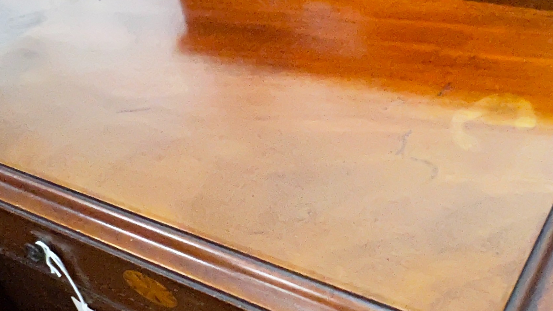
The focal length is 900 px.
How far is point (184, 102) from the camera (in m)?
0.60
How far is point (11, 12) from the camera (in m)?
0.88
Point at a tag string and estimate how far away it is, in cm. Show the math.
Pixel: (59, 268)
Edge pixels: (37, 240), (88, 305)
Apparent size = √((88 - 37)² + (305 - 240)²) = 83 px
Real size ≈ 5.9 cm
Depth = focal length · real size / apparent size = 900 · 5.9 / 83 = 64.0 cm
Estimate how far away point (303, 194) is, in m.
0.52
